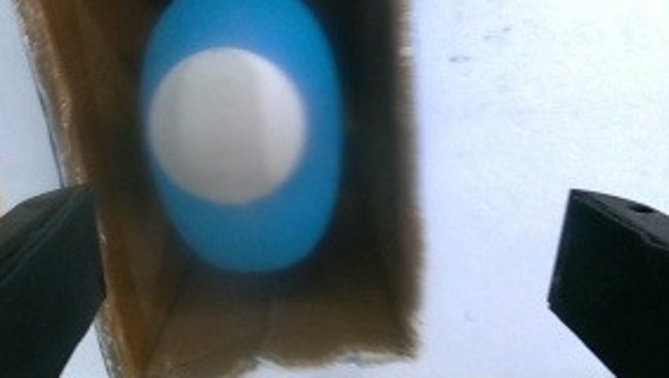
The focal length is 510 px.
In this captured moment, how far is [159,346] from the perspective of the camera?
0.17 metres

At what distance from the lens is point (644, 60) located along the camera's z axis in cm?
30.1

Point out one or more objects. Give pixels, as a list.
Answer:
- blue bottle (242,126)

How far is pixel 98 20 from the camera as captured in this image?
0.536ft

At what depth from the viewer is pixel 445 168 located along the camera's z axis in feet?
1.02

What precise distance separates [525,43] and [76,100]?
0.24m

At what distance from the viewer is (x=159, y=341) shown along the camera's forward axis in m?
0.17

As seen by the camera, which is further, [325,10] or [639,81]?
[639,81]

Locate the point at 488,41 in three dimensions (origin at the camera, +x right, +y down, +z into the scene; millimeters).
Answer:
(83, -81, 293)

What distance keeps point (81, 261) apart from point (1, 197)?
10.99 inches

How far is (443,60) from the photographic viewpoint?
29.4cm

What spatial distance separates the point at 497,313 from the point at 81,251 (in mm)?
299

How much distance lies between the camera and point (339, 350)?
0.15m

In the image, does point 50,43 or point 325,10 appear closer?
point 50,43

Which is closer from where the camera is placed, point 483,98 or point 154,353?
point 154,353

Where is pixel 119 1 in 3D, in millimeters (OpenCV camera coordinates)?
(-82, -72, 187)

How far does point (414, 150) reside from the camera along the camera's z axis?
1.003 ft

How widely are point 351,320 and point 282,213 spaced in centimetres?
4.4
